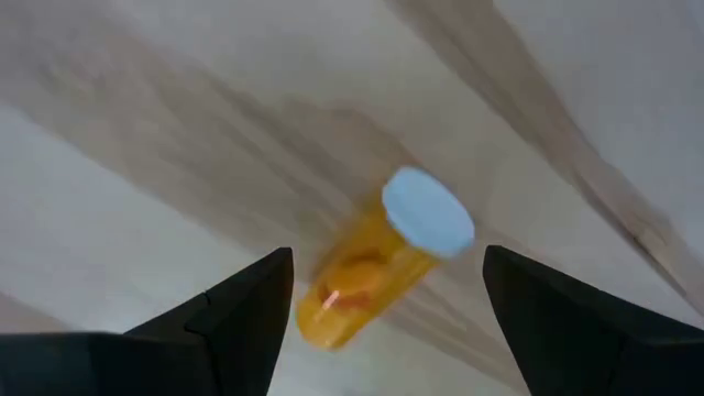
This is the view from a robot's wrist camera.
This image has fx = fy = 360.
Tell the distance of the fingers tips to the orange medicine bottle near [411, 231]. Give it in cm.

1.2 cm

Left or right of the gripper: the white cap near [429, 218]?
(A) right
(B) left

A

